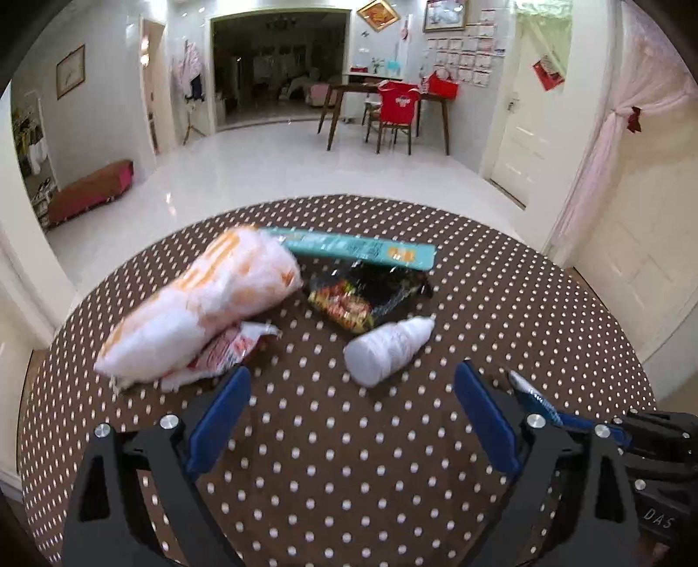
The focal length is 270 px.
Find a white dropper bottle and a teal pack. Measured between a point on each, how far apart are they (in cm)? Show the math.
White dropper bottle: pixel (388, 349), depth ≈ 13.4 cm
Teal pack: pixel (358, 248), depth ≈ 18.1 cm
Offset across the image ≈ 6.0 cm
Depth offset = 18.1 - 13.4 = 4.7 cm
Straight-line distance = √(offset across the image² + depth offset²) = √(6.0² + 4.7²) = 7.6 cm
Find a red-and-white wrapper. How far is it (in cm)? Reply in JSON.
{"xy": [227, 349], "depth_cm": 13.2}
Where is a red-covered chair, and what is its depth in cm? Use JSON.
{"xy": [395, 109], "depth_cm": 225.9}
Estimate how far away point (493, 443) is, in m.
0.07
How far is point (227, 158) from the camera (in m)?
2.48
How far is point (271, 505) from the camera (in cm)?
9.3
